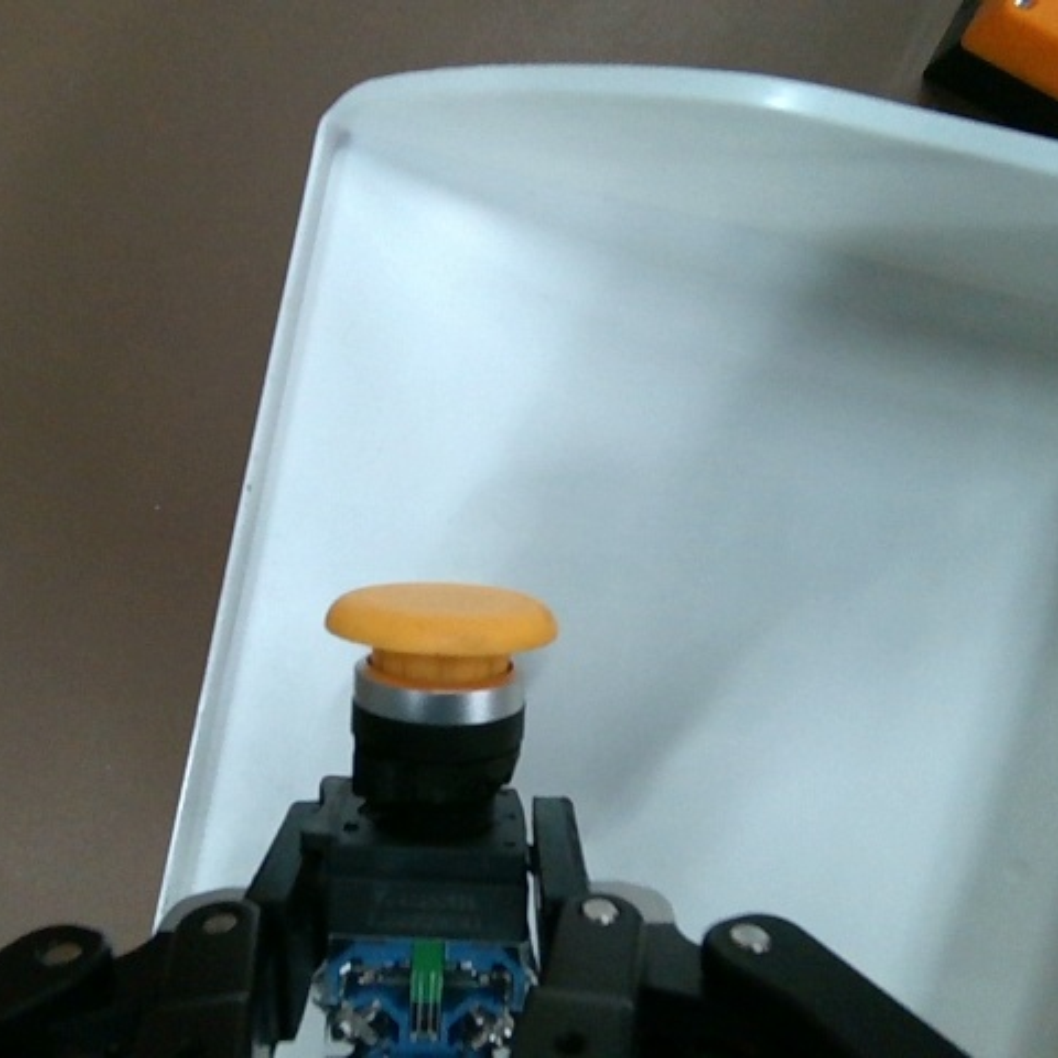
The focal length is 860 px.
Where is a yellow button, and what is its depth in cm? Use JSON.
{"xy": [444, 638], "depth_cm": 13.8}
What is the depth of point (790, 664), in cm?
24.7
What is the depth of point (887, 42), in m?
0.374
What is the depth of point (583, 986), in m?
0.095
